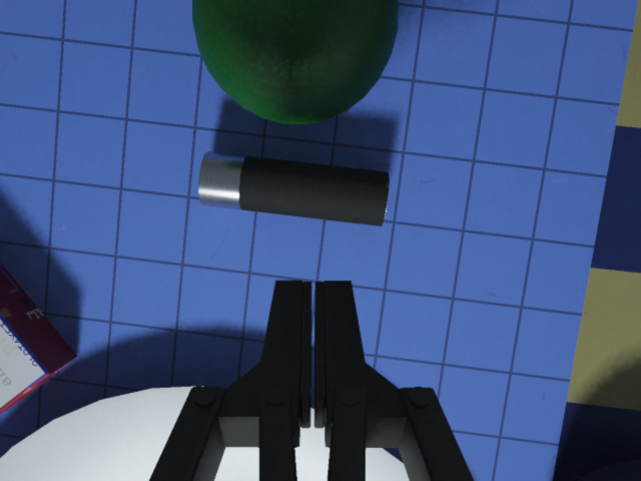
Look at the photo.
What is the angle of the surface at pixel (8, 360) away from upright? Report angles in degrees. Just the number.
90
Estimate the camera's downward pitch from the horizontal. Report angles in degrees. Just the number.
84
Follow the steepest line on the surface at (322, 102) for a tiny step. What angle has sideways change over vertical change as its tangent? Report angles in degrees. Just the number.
26
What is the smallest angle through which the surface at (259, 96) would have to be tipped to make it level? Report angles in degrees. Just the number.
63
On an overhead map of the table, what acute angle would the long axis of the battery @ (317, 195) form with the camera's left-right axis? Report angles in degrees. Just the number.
7
